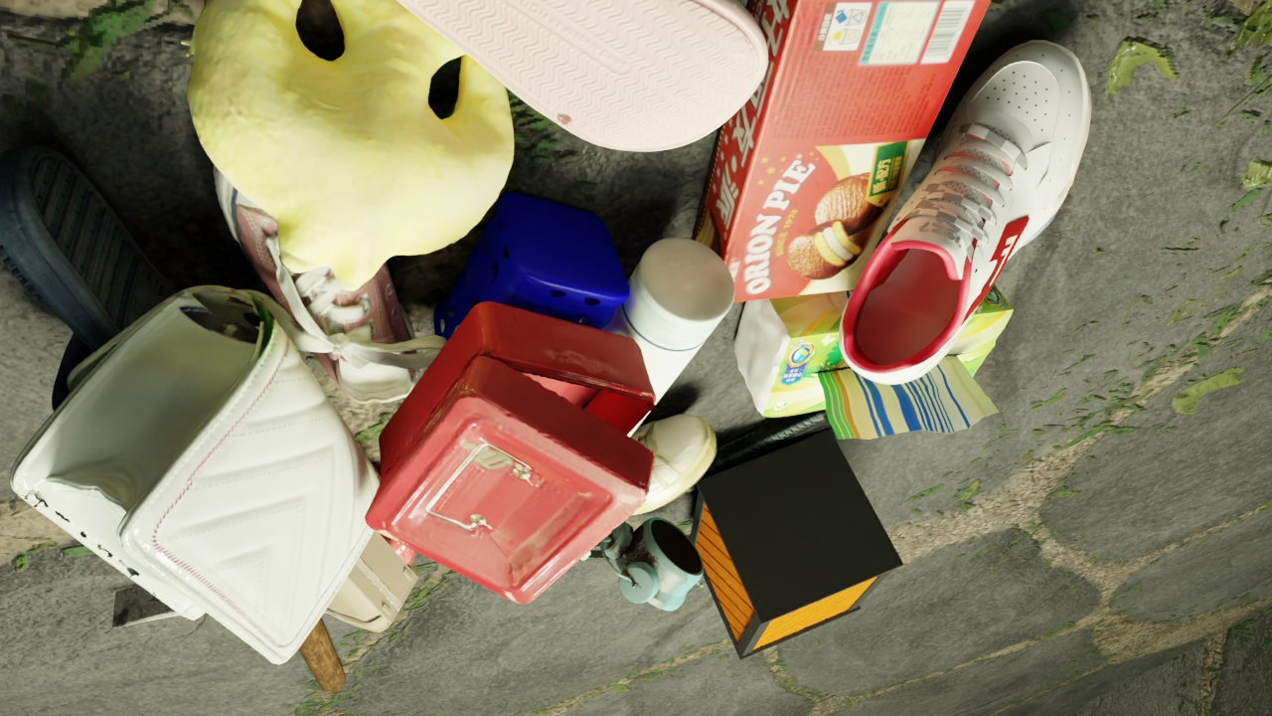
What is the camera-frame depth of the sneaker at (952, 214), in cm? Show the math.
Edges: (1068, 49), (876, 382)
Real size across the line of sight ≈ 24.1 cm
Size in the image = √((1068 − 876)² + (382 − 49)²) = 384 px
Focal length ≈ 910 px
Distance from the camera = focal length × real size / size in the image = 910 × 24.1 / 384 = 57.1 cm
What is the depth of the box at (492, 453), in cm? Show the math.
Edges: (585, 325), (460, 574)
Real size across the line of sight ≈ 17.4 cm
Size in the image = √((585 − 460)² + (574 − 325)²) = 279 px
Distance from the camera = focal length × real size / size in the image = 910 × 17.4 / 279 = 56.8 cm
